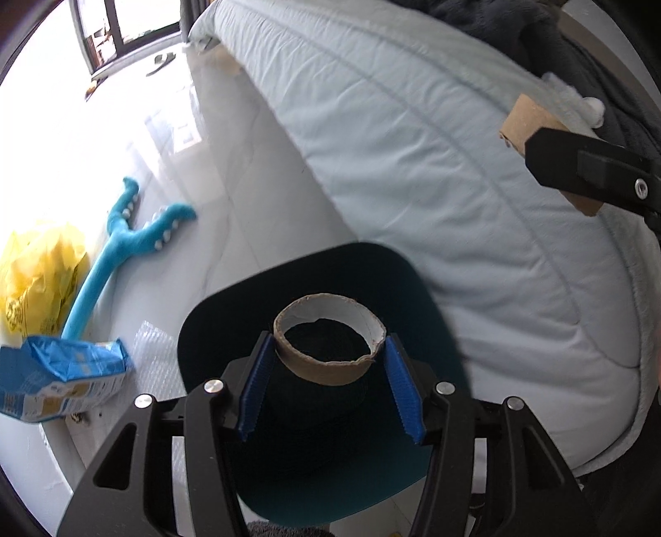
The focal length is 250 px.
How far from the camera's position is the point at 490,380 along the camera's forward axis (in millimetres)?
173

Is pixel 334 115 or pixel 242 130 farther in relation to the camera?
pixel 242 130

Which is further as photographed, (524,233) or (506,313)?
(506,313)

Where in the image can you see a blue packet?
(62, 380)

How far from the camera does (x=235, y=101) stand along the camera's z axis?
26.77 inches

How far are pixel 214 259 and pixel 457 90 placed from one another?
49.8 centimetres

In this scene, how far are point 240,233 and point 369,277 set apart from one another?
37.8 cm

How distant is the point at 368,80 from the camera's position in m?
0.19

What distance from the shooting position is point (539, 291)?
5.11 inches

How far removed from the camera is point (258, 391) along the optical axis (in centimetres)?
8.6

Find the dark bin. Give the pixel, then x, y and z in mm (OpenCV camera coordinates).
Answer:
(397, 298), at (64, 23, 230)

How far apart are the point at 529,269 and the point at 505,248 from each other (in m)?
0.02

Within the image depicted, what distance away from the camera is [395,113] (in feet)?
0.60

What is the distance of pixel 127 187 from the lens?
18.96 inches

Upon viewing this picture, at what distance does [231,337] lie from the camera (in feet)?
0.64

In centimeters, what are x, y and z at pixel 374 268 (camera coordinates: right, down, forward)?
(4.1, -0.5, 22.3)

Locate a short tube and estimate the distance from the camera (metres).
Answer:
(326, 364), 0.106 metres

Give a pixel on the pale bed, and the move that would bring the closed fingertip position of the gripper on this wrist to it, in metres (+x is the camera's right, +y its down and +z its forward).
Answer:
[413, 145], offset (0.071, -0.142, 0.054)

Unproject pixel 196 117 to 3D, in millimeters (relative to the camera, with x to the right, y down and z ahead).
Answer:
(-433, -512, 637)

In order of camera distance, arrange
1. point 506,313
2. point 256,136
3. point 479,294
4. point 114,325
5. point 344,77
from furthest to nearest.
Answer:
point 256,136 → point 114,325 → point 344,77 → point 479,294 → point 506,313

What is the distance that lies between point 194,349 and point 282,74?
388mm
